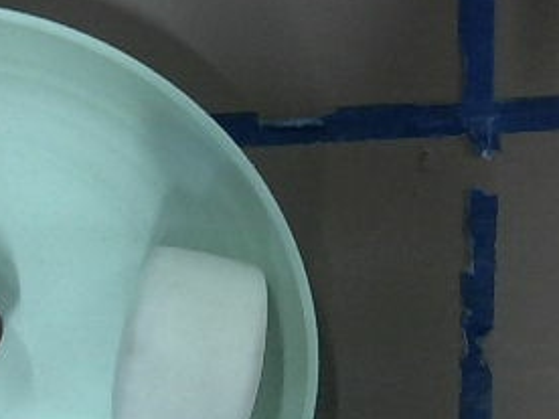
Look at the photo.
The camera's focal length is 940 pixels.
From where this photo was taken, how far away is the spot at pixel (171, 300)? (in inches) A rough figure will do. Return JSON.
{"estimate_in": 9}
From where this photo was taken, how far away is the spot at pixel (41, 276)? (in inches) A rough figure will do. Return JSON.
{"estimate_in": 11}
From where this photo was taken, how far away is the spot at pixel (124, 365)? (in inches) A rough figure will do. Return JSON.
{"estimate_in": 9}
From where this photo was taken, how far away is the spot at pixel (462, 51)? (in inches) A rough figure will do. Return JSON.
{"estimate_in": 10}
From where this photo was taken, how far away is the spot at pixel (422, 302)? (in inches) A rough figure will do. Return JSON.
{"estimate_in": 11}
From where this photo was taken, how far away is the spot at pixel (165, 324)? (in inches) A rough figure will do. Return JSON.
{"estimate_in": 9}
